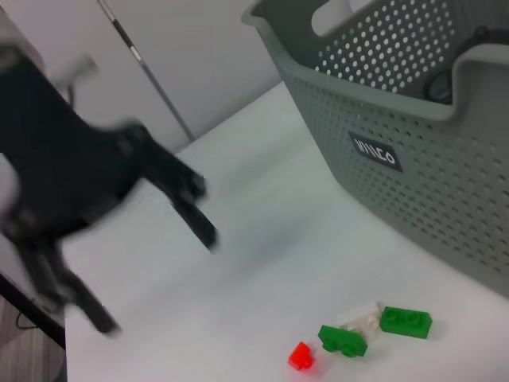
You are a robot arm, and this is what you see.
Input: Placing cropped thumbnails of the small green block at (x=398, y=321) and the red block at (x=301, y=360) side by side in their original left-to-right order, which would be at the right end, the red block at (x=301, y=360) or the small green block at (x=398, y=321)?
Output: the small green block
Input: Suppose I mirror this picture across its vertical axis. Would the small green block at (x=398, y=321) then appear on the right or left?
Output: left
